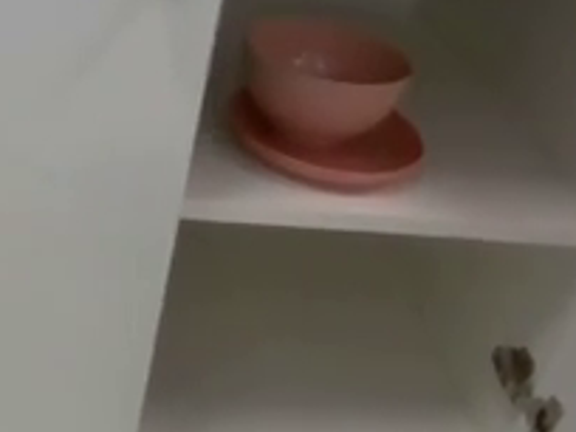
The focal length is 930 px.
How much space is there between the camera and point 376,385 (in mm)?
939

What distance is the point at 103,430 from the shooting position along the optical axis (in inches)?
29.13

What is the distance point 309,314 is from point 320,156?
302mm

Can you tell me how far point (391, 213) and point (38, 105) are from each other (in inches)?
11.00

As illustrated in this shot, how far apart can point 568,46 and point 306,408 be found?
406 mm

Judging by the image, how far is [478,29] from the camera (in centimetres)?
97.0

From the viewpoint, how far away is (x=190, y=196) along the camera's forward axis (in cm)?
67.0

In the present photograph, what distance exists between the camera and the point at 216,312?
96.4cm

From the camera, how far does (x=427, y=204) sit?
74.5 centimetres

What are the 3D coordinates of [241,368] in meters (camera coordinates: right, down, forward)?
(-0.046, 0.152, 0.914)

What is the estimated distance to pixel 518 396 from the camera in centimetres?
86.5

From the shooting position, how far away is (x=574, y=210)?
789 millimetres

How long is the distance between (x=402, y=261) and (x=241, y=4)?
13.23 inches

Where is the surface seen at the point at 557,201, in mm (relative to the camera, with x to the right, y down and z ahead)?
(224, -11, 797)

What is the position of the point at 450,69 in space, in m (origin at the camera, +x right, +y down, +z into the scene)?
(0.165, -0.149, 0.981)

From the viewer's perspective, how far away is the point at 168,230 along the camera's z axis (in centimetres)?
65.3

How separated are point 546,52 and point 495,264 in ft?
0.658

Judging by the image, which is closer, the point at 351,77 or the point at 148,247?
the point at 148,247

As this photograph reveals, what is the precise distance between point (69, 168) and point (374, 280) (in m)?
0.520
